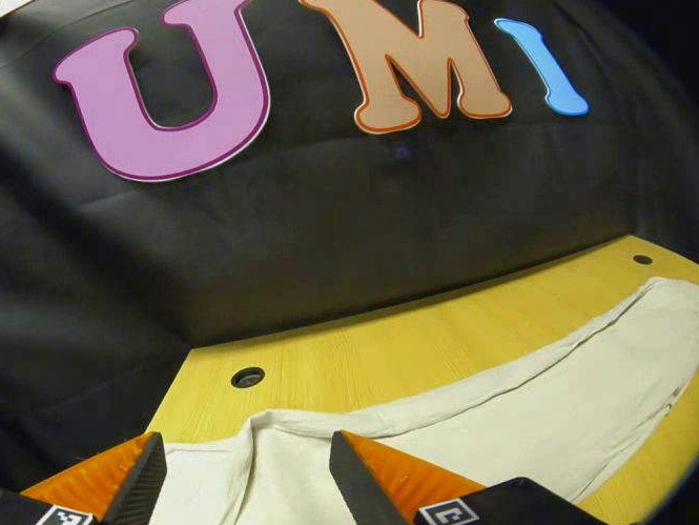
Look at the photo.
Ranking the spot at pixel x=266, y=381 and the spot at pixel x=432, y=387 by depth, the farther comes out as the spot at pixel x=266, y=381.
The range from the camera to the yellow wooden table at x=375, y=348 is 0.469 m.
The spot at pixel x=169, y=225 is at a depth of 0.404 m.
